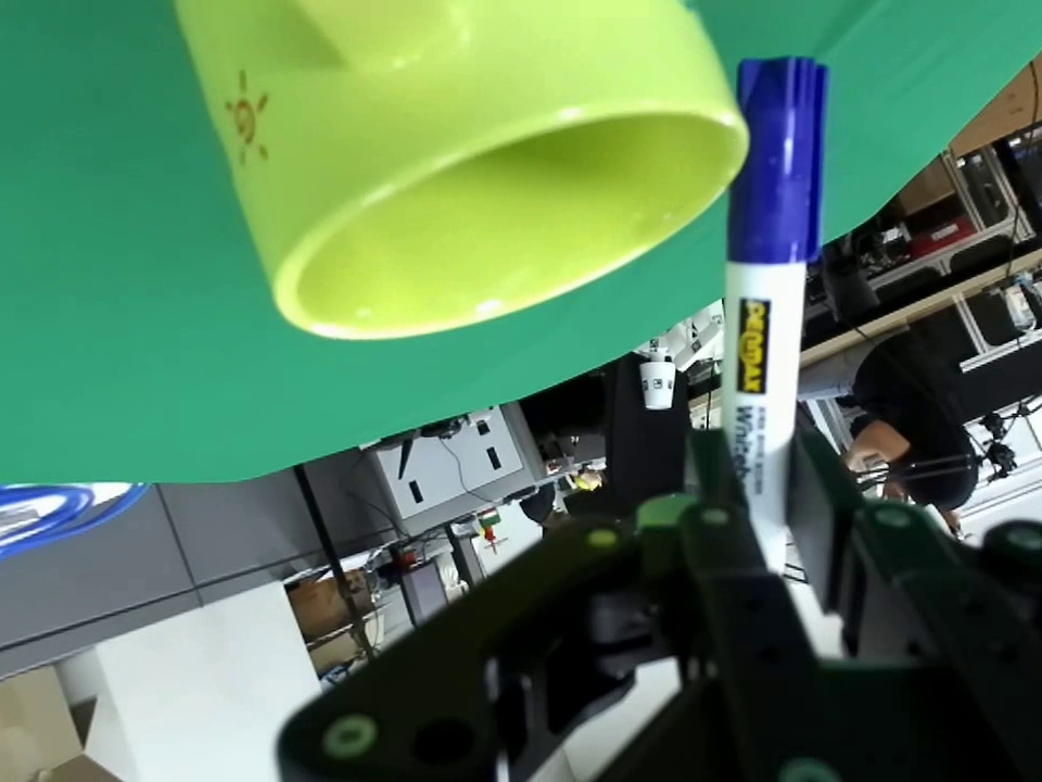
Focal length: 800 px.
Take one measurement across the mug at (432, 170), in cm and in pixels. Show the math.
True span ≈ 8.5 cm
Edge pixels: (231, 170), (738, 170)
Span in the image = 738 − 231 = 507 px
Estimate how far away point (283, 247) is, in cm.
11.3
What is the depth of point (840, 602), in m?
0.133
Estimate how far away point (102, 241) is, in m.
0.258
